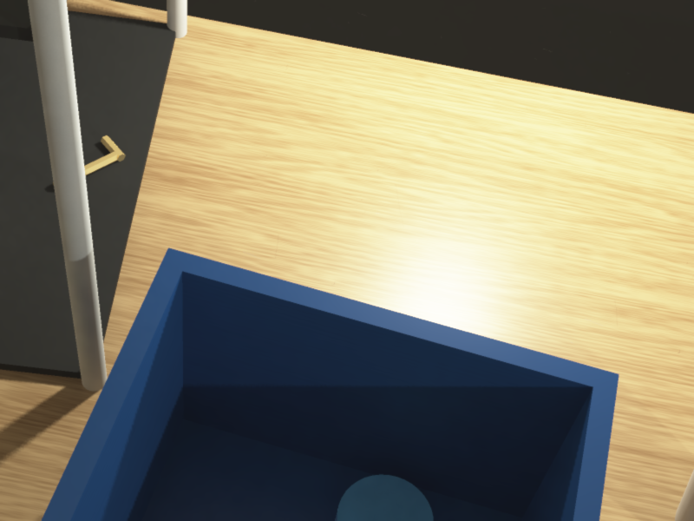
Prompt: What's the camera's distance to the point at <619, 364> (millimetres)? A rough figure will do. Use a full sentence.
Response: The z-distance from the camera to the point at <619, 364> is 840 mm.

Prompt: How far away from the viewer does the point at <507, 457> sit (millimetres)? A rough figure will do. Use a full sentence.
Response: The camera sees the point at <507, 457> at a depth of 701 mm.

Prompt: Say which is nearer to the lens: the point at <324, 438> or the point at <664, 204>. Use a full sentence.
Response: In the comparison between the point at <324, 438> and the point at <664, 204>, the closer to the camera is the point at <324, 438>.

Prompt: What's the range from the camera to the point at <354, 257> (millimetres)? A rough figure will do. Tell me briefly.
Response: The depth of the point at <354, 257> is 873 mm.

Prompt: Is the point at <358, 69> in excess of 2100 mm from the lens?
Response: No.

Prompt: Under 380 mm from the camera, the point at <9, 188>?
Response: No.

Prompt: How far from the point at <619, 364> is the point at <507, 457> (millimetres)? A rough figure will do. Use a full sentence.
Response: A straight line from the point at <507, 457> to the point at <619, 364> would be 178 mm long.

